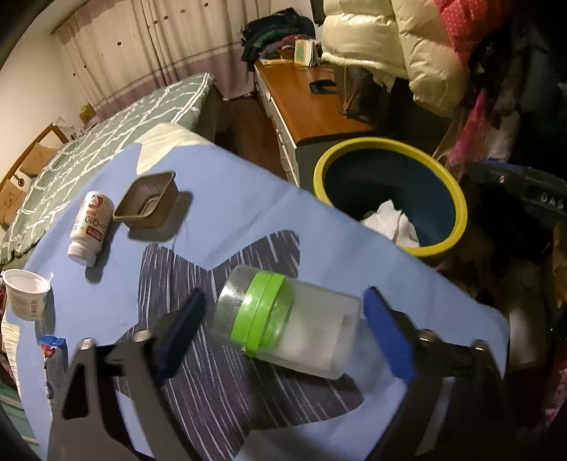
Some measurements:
Question: Along the viewing direction, how far away is point 264,220?
(A) 42.0cm (B) 62.2cm (C) 19.1cm (D) 28.4cm
Answer: C

Question: I want to know how far the table at 248,220 is from point 281,410.
(A) 15.5cm (B) 9.8cm
Answer: A

Question: How far does point 220,412 lie from the point of view of this shot?
(A) 17.9cm (B) 10.4cm (C) 6.1cm
Answer: B

